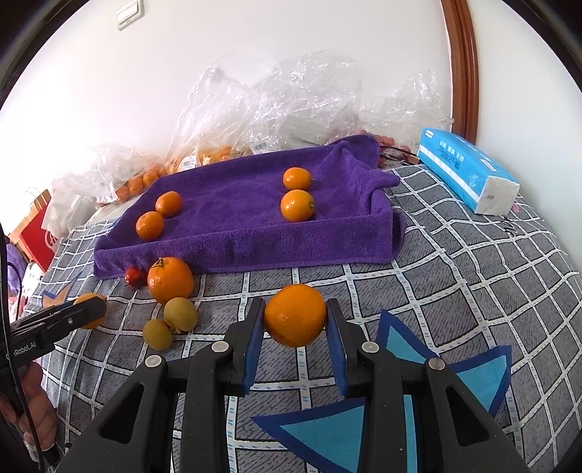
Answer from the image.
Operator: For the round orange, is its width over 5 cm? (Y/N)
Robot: N
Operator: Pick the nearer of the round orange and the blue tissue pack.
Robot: The round orange, it seems.
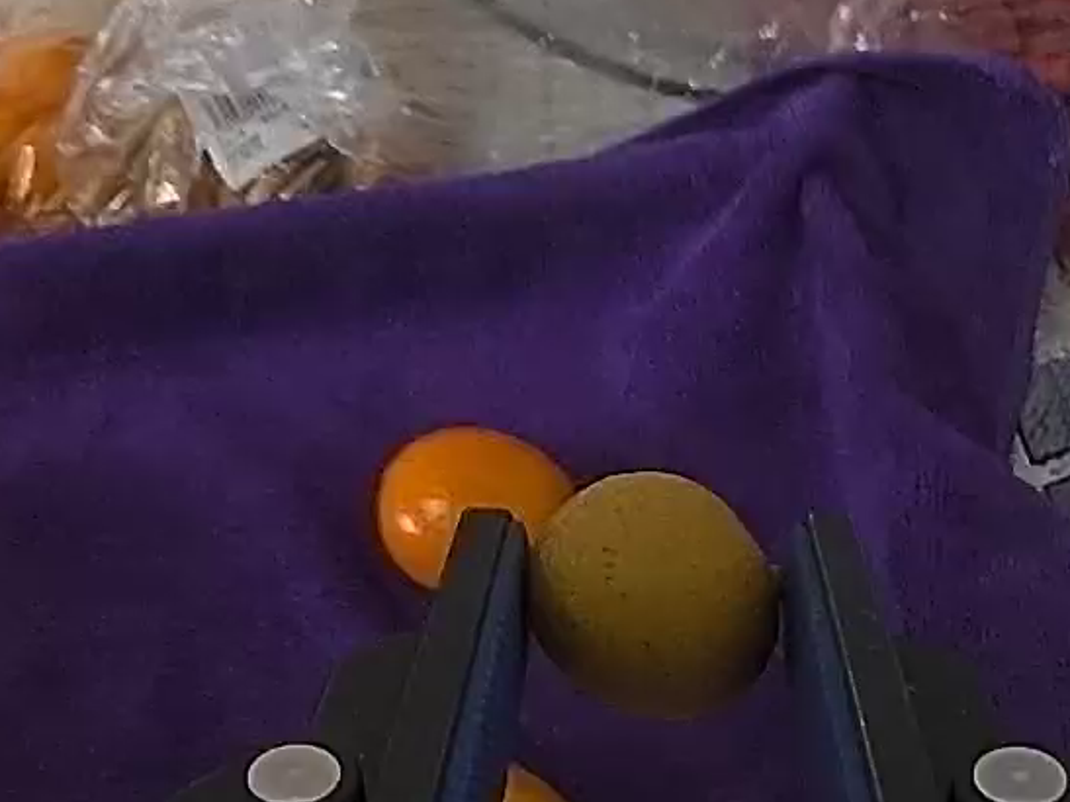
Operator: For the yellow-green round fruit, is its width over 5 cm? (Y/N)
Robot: N
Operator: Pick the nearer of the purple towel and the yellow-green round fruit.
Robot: The yellow-green round fruit, it seems.
